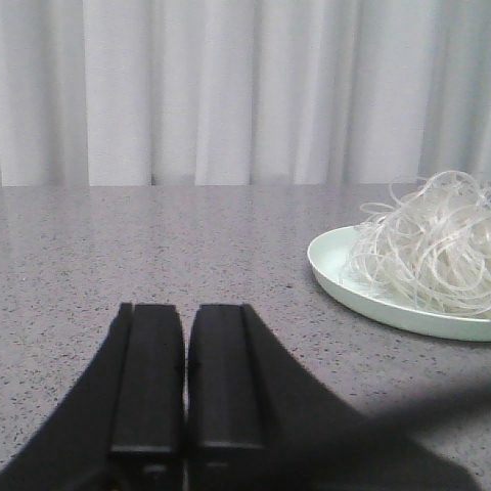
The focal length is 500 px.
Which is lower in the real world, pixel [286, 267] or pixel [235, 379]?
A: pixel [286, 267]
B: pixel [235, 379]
A
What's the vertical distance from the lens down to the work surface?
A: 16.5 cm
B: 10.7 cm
A
